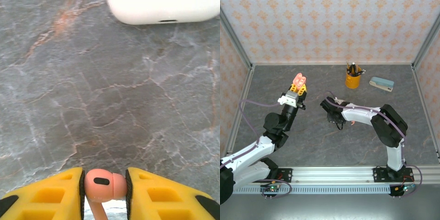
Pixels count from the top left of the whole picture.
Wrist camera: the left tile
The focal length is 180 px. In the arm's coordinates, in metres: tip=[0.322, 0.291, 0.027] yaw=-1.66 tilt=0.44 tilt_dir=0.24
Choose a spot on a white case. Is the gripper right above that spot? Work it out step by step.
White case: pixel (168, 10)
Spot straight below the gripper: (106, 175)
Offset right in the picture ≈ 0.029 m
Offset up in the picture ≈ 0.080 m
Picture right, in the arm's axes = (cos(yaw), sin(yaw)) = (cos(-1.66), sin(-1.66)) = (-0.089, -0.996)
Picture up, in the arm's axes = (-sin(yaw), cos(yaw)) = (0.996, -0.089)
Move = offset right × picture right + offset up × picture up = 0.029 × (-0.089, -0.996) + 0.080 × (0.996, -0.089) = (0.077, -0.036) m
Goal = tip + move = (0.322, 0.291) + (0.077, -0.036) = (0.399, 0.255) m
Length of the move = √(0.077² + (-0.036)²) = 0.085 m
Lined up (within 0.02 m)? 0.085 ≥ 0.02, so no
